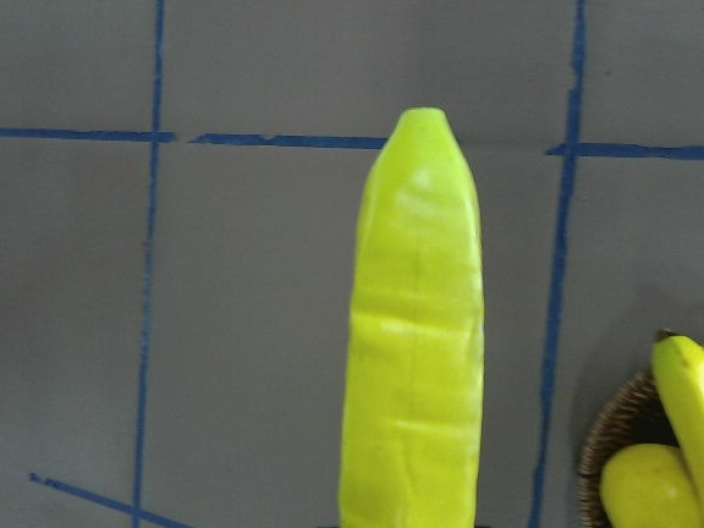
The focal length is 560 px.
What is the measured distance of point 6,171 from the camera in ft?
2.140

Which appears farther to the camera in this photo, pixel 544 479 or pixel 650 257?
pixel 544 479

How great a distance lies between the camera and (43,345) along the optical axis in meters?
0.643

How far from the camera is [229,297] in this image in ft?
1.799

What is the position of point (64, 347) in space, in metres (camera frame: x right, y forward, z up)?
(-0.321, 0.632, -0.093)

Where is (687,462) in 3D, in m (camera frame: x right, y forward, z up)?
(0.202, 0.341, -0.120)

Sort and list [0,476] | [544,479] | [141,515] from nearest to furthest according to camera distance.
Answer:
1. [544,479]
2. [141,515]
3. [0,476]

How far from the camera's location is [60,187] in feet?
2.041

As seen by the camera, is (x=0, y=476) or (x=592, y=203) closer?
(x=592, y=203)

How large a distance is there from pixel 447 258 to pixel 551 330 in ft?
1.144

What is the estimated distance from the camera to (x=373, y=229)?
130 mm

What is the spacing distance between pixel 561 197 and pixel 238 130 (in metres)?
0.297

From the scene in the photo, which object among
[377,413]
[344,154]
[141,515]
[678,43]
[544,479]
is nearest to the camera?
[377,413]

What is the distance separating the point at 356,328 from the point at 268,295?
1.349 ft

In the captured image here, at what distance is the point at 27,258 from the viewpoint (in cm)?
64.6

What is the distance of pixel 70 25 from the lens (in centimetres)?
60.7

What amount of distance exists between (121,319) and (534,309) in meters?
0.418

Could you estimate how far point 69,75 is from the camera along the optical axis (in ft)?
2.003

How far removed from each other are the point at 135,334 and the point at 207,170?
191 mm

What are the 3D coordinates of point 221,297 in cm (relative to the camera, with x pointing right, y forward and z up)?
(-12.7, 55.1, -3.3)

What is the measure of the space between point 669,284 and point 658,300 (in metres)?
0.014

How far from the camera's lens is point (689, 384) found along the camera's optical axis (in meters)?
0.334

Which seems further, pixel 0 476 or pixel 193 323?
pixel 0 476
